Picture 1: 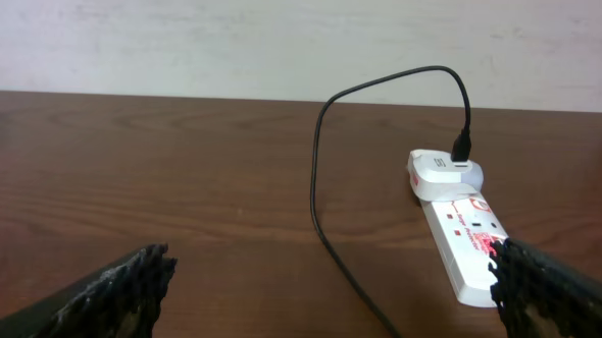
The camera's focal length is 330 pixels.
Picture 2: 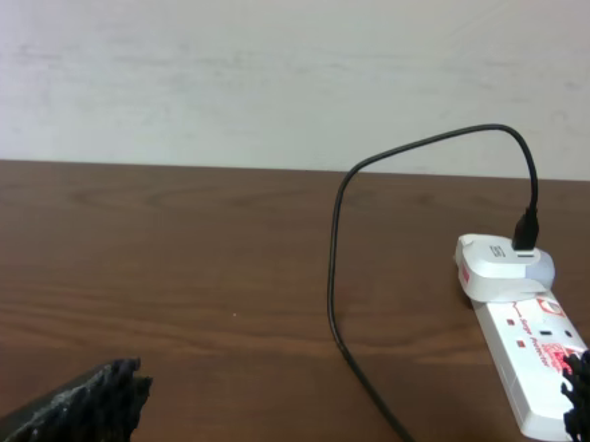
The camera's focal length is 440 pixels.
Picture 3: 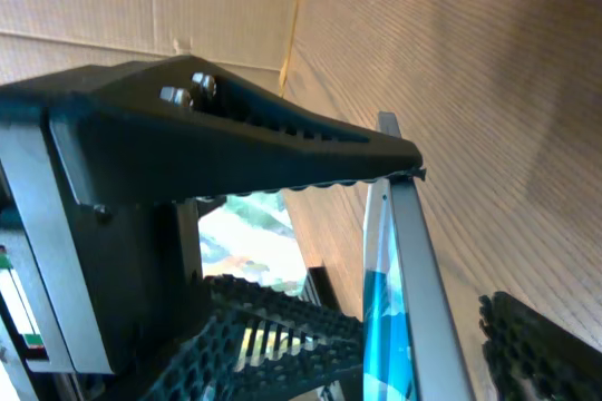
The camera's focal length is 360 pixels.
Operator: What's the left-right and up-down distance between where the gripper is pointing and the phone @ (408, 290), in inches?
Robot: Right 0.4 inches / up 1.2 inches
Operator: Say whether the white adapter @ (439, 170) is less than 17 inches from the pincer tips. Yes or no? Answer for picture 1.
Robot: Yes
